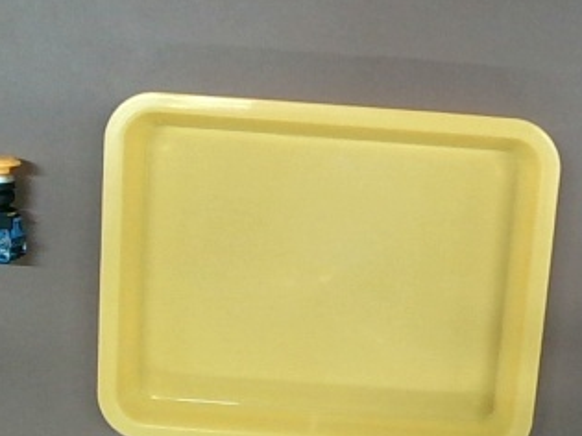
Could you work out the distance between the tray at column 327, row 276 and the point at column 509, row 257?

It comes to 5.6 in.

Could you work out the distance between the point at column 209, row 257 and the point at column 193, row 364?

It comes to 3.5 in.

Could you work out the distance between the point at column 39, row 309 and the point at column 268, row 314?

It comes to 7.2 in.

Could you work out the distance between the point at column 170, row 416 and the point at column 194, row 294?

It comes to 3.8 in.

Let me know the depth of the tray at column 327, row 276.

Roughly 22.0 in from the viewpoint.

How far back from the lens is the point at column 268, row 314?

Somewhere near 22.3 in.

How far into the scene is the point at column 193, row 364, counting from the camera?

It's about 22.7 in away.

